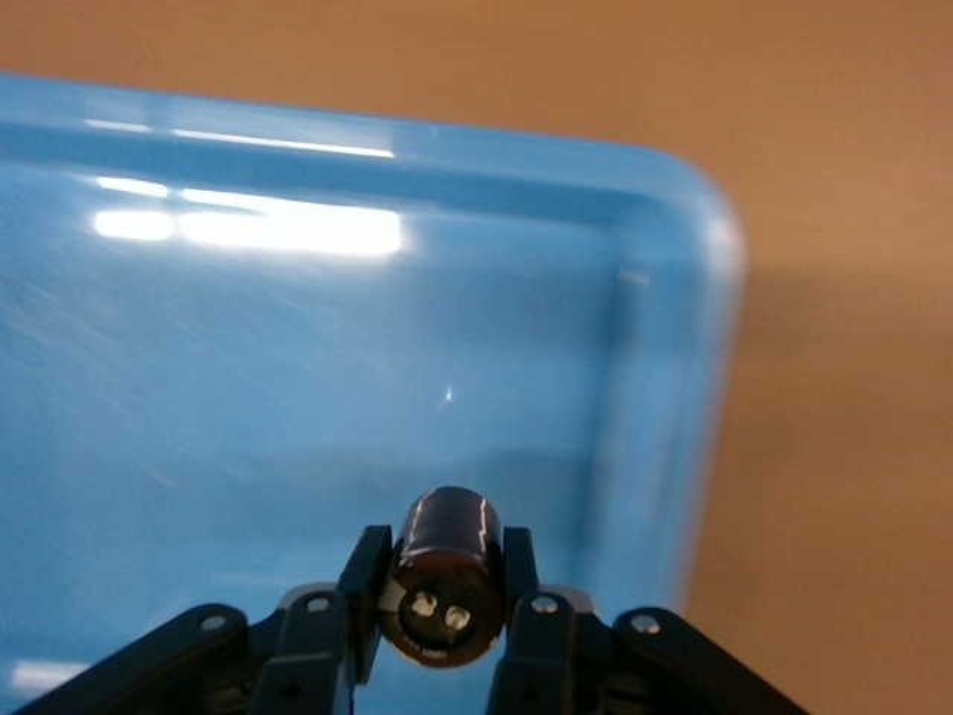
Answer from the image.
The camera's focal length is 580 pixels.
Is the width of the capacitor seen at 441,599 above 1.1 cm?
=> yep
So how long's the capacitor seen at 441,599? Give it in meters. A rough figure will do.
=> 0.05 m end to end.
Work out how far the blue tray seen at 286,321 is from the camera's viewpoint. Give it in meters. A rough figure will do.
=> About 0.22 m.
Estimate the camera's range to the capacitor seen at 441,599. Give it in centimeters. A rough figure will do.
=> Estimated at 13 cm.
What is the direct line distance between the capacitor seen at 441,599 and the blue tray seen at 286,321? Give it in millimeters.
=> Around 130 mm, point to point.
